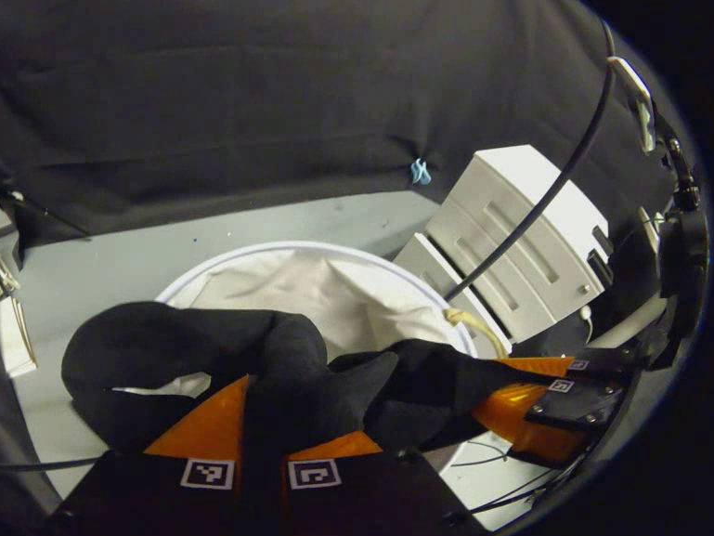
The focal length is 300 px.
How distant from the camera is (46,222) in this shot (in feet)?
1.514

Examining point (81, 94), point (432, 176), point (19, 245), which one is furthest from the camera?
point (432, 176)

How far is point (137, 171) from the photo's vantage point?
0.560m

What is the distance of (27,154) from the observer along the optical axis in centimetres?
30.5

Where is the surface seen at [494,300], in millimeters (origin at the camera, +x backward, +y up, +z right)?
(-577, -78, 294)

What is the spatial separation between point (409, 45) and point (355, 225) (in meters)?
0.687

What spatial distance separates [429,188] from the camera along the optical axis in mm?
1202

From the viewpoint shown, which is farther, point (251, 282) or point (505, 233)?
point (505, 233)

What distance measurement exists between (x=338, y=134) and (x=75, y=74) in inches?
28.48

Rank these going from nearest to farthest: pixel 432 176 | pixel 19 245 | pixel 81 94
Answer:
1. pixel 81 94
2. pixel 19 245
3. pixel 432 176

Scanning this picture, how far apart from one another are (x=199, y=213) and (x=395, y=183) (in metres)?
0.762

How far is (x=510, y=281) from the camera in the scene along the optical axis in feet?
1.765

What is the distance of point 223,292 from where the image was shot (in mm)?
313

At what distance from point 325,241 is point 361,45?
25.78 inches

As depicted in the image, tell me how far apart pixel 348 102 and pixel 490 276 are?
615 mm

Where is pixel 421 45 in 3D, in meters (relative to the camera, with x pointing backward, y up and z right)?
(-0.619, 0.691, 0.261)

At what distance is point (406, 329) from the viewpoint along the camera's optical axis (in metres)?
0.360

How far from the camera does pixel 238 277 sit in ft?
1.041

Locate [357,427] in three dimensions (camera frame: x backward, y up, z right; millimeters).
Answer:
(-107, -74, 5)

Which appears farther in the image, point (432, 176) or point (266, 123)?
point (432, 176)

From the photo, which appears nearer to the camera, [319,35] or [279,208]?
[319,35]

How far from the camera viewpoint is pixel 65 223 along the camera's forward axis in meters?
0.503

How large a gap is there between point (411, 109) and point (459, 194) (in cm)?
47.4
